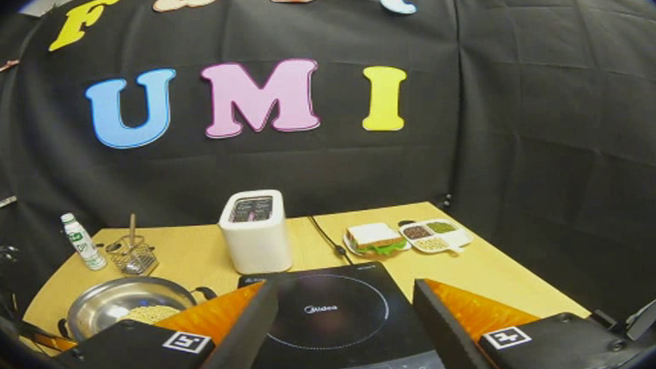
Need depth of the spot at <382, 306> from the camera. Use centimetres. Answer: 34.7 cm.
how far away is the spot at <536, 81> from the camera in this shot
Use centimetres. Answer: 63.3 cm.
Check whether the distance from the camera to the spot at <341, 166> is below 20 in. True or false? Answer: False.
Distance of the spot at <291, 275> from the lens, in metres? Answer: 0.445 m.
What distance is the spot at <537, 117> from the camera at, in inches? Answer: 26.8 in.
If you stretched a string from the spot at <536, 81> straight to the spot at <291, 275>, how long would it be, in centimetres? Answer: 107.6 cm.
